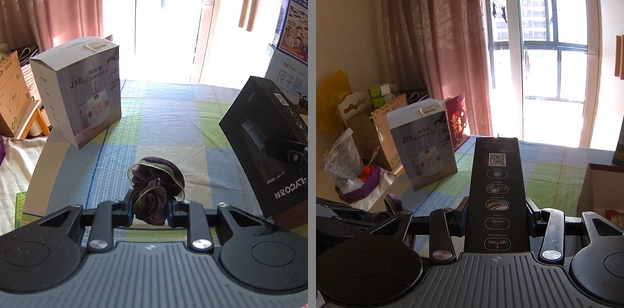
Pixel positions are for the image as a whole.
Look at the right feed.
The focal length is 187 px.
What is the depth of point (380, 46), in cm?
140.9
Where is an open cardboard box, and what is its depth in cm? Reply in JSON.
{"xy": [621, 191], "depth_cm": 30.9}
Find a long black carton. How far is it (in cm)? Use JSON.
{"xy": [498, 191], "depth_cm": 12.7}
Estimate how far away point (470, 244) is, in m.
0.095
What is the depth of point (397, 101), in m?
1.095
